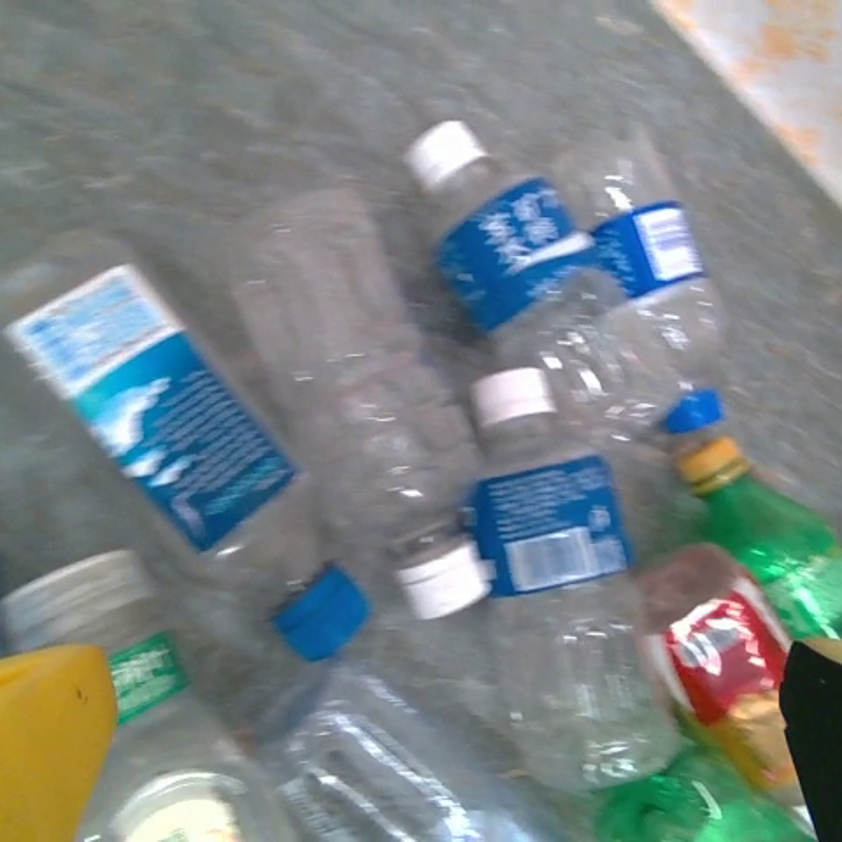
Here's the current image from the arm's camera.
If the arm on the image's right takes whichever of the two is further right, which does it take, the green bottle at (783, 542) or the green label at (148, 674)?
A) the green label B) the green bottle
B) the green bottle
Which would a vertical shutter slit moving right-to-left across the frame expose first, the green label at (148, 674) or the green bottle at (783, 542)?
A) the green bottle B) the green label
A) the green bottle
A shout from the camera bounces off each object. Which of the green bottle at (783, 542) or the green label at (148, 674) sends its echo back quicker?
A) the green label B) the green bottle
A) the green label
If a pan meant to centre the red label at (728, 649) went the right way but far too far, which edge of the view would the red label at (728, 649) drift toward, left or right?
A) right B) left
B) left
